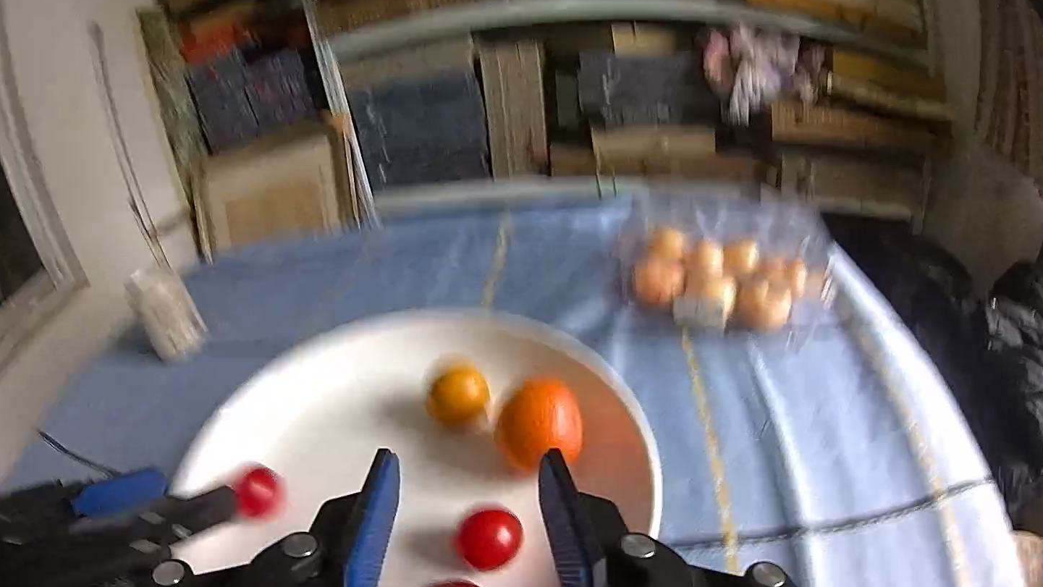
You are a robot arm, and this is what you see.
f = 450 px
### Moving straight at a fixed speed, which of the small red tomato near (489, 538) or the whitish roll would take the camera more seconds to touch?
The whitish roll

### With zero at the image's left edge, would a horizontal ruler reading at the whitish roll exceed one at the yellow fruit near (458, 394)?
No

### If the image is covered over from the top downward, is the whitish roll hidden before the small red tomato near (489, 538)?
Yes

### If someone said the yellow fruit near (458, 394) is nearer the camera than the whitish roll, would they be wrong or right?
Right

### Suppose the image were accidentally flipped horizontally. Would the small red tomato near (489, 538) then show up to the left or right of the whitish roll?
Left

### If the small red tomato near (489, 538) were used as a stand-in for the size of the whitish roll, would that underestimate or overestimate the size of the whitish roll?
Underestimate

